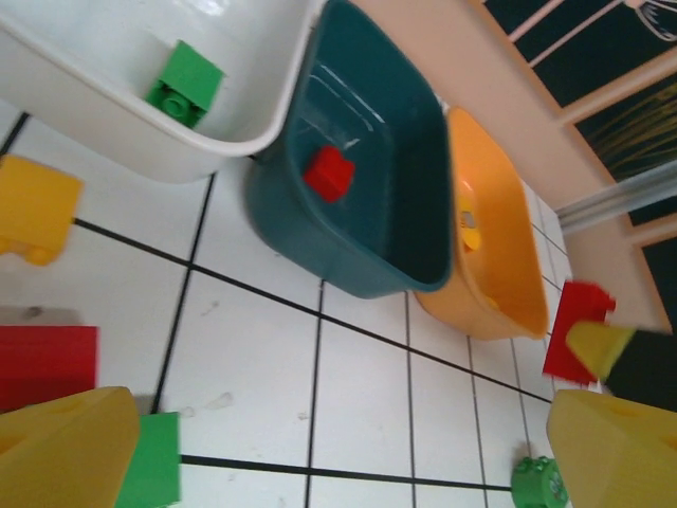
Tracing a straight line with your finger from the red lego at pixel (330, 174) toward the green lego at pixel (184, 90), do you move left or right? Left.
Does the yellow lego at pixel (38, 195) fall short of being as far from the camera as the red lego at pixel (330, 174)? Yes.
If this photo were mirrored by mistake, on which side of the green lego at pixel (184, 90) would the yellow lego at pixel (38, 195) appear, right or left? Right.
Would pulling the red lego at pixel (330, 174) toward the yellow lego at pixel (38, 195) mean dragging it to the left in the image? Yes.
